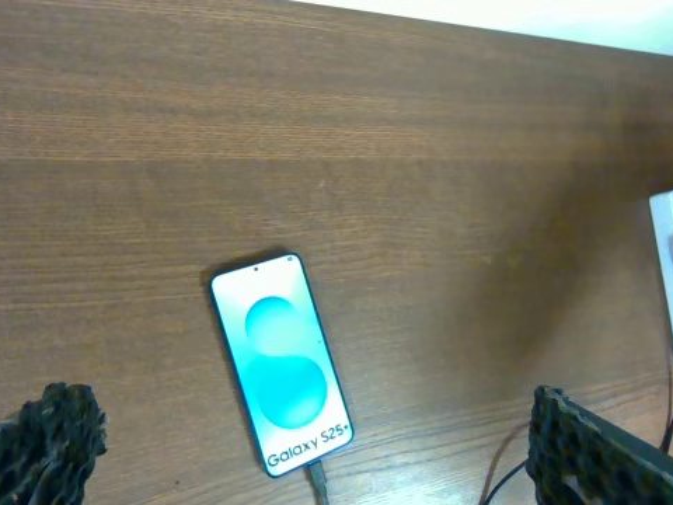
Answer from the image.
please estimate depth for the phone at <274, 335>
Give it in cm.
Estimated at 35 cm.

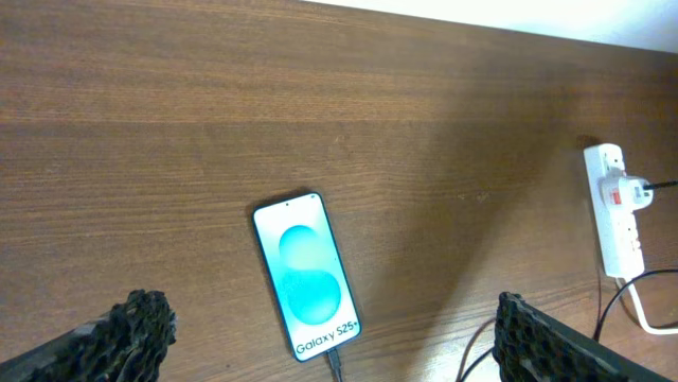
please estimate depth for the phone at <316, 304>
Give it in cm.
Estimated at 35 cm.

